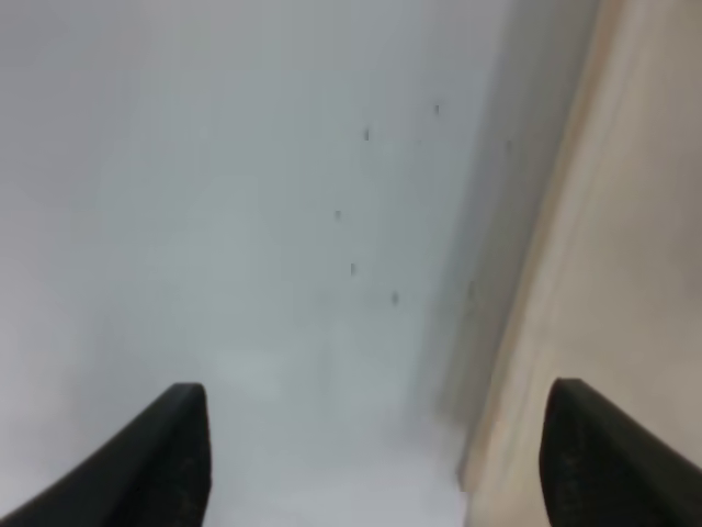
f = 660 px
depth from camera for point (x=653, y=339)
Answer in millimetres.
Maybe 289 mm.
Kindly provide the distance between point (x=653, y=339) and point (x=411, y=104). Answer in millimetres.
Somewhere around 144 mm.
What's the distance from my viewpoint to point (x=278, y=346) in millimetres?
Approximately 311 mm.
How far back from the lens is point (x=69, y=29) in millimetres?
277 mm or so.
